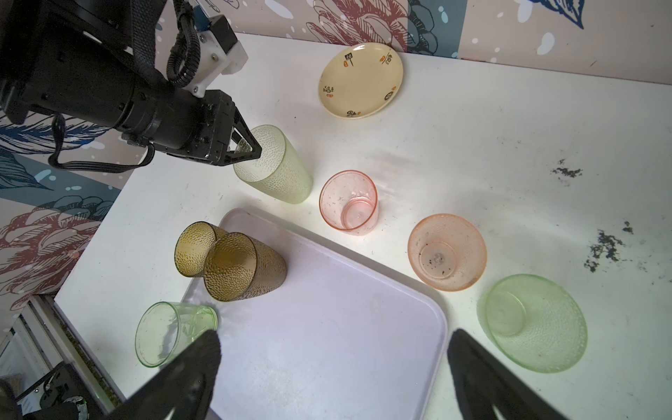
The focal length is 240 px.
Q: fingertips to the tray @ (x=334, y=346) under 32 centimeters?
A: yes
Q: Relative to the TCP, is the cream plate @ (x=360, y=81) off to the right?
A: yes
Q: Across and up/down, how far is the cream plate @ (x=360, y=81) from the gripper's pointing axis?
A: Shift 4.4 centimeters to the right and 8.9 centimeters up.
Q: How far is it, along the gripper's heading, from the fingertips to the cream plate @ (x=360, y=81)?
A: 42.0 centimeters more.
